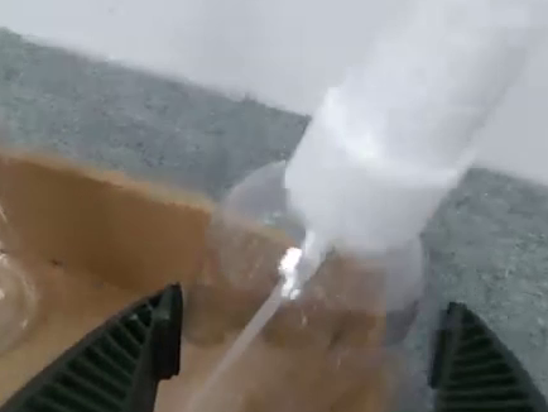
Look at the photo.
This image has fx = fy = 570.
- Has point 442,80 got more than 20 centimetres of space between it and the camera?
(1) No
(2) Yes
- 1
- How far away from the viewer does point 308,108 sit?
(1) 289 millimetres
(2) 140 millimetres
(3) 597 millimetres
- 1
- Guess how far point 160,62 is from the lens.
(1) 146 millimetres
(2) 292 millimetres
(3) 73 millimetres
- 2
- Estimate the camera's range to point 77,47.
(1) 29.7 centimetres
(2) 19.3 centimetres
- 1
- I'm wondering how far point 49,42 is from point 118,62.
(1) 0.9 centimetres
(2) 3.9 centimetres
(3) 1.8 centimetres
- 2
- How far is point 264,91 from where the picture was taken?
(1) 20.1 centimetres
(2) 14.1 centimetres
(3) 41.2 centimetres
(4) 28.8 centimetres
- 4
